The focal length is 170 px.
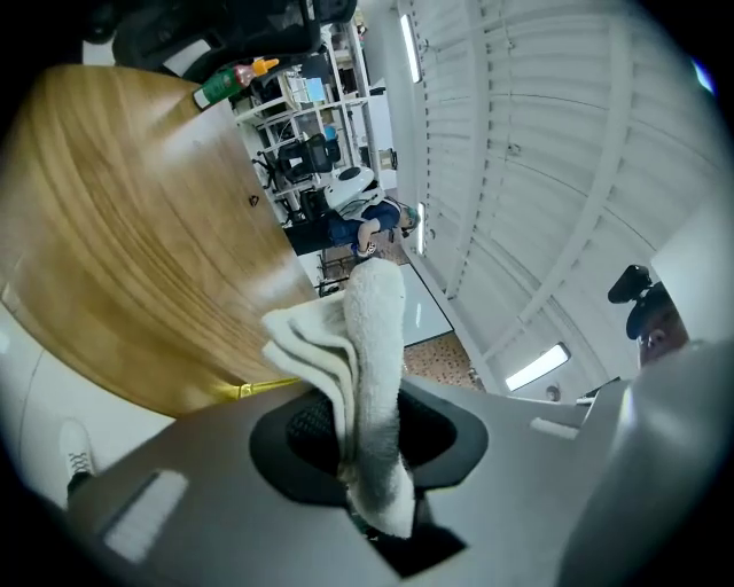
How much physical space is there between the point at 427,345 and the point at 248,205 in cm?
339.5

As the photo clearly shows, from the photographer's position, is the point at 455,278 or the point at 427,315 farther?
the point at 455,278

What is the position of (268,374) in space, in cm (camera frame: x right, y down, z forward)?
(-22.7, 19.3, 34.6)

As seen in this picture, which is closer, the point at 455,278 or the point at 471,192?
the point at 471,192

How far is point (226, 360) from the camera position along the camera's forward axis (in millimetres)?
235

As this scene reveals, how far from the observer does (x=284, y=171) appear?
2.024 metres

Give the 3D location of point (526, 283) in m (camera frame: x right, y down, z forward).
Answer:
(2.003, -0.093, 1.718)

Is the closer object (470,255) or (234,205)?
(234,205)

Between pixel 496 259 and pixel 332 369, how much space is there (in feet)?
9.482

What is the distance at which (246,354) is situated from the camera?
0.949 ft

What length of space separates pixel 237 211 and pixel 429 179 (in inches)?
164.71

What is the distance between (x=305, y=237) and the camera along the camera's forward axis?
1438 millimetres

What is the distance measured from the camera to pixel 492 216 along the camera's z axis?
2033mm

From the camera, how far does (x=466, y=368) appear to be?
274.0cm

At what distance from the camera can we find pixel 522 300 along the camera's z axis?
1831 millimetres

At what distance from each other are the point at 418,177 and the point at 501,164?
94.99 inches

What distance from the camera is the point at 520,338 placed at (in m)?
1.855
